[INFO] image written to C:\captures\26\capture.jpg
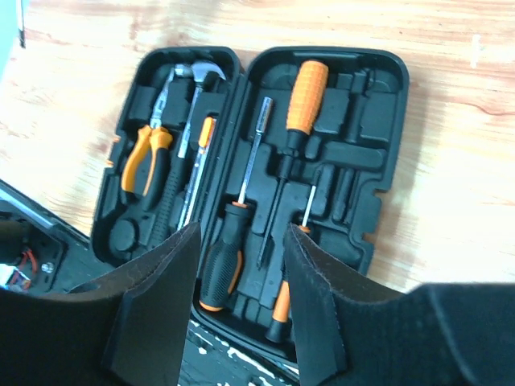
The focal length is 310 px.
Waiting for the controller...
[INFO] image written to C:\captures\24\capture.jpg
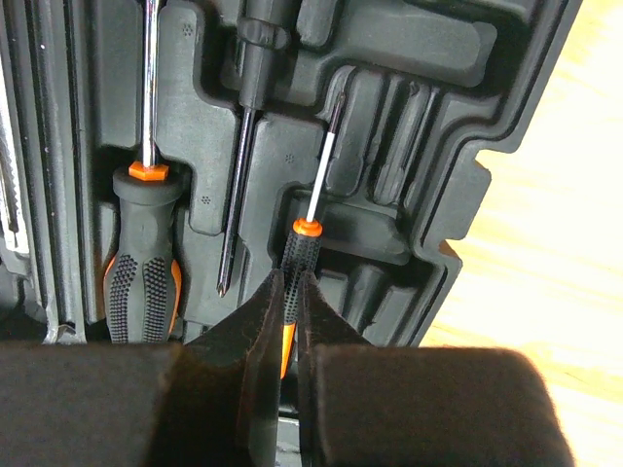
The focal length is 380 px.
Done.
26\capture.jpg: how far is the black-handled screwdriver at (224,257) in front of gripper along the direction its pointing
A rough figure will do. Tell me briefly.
Close to 50 mm.
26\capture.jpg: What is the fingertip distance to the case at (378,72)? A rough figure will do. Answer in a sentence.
The case at (378,72) is 186 mm away.
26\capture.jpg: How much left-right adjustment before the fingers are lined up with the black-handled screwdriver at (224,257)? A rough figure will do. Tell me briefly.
Around 20 mm to the left.
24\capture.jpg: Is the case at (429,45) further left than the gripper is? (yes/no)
no
